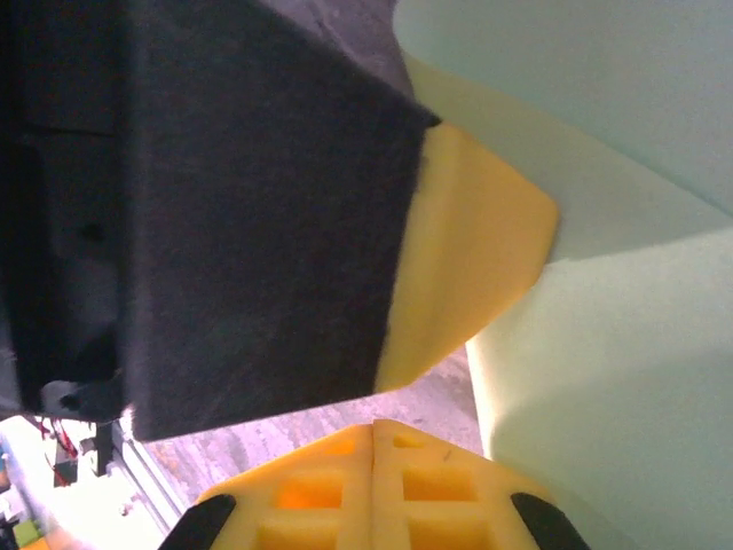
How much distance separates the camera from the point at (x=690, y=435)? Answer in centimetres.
Roughly 7.3 cm.
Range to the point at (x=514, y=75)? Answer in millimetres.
Roughly 78 mm.
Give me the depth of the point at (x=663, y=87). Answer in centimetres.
Roughly 6.5 cm.
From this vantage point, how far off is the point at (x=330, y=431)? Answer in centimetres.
Roughly 13.7 cm.
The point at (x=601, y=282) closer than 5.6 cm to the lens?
No.
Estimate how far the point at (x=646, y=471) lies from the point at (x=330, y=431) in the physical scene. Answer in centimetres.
Roughly 8.6 cm.
